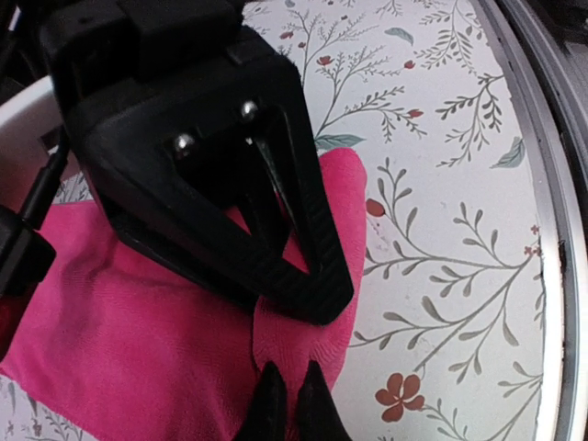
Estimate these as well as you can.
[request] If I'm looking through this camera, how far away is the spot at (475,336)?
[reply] Estimated at 3.9 inches.
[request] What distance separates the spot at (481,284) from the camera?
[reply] It's 4.2 inches away.
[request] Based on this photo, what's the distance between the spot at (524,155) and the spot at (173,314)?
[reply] 7.0 inches or so.
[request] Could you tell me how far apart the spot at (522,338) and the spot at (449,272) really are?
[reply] Looks like 1.6 inches.
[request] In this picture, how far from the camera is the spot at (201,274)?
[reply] 4.2 inches from the camera.
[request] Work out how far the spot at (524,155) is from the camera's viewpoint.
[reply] Roughly 4.8 inches from the viewpoint.
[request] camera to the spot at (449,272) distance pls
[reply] It's roughly 4.4 inches from the lens.
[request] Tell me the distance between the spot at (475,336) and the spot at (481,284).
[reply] Around 0.8 inches.
